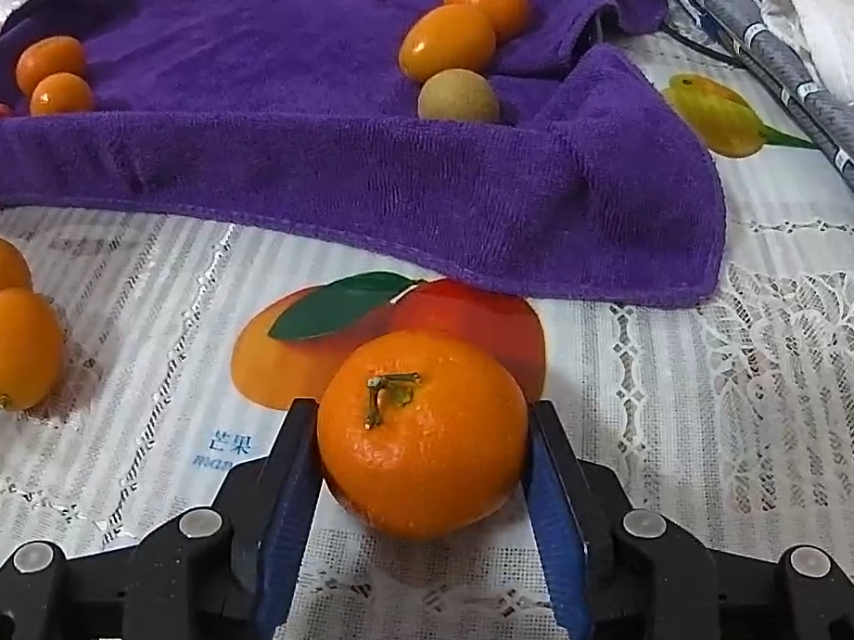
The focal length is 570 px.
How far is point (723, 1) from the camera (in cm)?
22.5
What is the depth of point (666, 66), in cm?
24.1
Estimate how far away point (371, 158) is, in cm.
15.6
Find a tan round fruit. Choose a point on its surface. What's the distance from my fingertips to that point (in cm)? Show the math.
Where the fingertips would meet: pixel (426, 428), depth ~ 12.9 cm
Tan round fruit: pixel (454, 92), depth ~ 18.4 cm
Forward = object depth - fingertip depth = 18.4 - 12.9 = 5.5 cm
Right of the fingertips ~ 1.0 cm
Down from the fingertips ~ -9.6 cm
Straight-line distance = sqrt(forward**2 + right**2 + down**2) = sqrt(5.5**2 + 1.0**2 + (-9.6)**2) = 11.1 cm
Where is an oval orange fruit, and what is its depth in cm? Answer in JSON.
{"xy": [423, 423], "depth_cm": 9.6}
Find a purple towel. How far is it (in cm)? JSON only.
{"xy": [253, 96], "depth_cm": 22.9}
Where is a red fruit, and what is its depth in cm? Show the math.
Location: (495, 323)
Edges: (410, 291), (544, 358)
Span in pixels = sqrt((544 - 410)**2 + (358 - 291)**2) = 150 px
True span ~ 4.1 cm
Distance from the camera = focal length * true span / span in pixels = 570 * 4.1 / 150 = 15.6 cm
